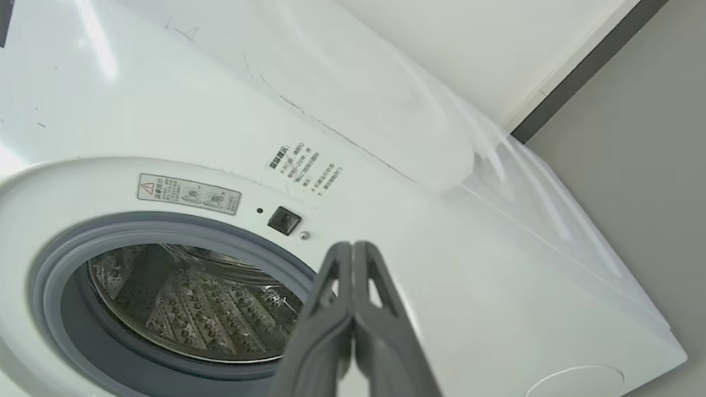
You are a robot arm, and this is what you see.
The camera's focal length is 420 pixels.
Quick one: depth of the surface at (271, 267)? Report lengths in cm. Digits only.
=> 37.6
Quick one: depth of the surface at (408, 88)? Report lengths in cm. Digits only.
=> 55.2
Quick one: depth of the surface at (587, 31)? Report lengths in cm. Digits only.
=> 80.6
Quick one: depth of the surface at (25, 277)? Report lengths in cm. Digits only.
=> 39.1
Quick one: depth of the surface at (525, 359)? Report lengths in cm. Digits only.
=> 42.5
